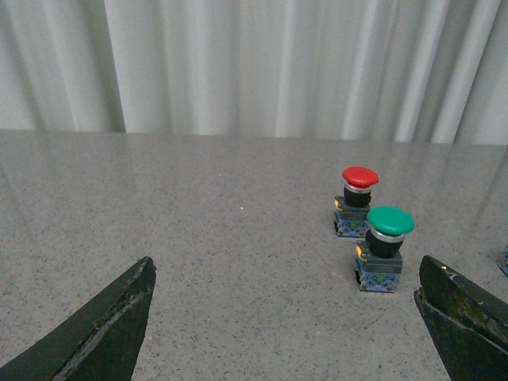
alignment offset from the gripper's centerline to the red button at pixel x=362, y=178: Right by 107 mm and down by 83 mm.
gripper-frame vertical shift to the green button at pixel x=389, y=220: Down by 79 mm.
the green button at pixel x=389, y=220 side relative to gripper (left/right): Right.
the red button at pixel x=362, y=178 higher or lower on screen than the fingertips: Higher.
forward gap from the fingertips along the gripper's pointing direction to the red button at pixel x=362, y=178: 223 mm.
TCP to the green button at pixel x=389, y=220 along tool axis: 138 mm.
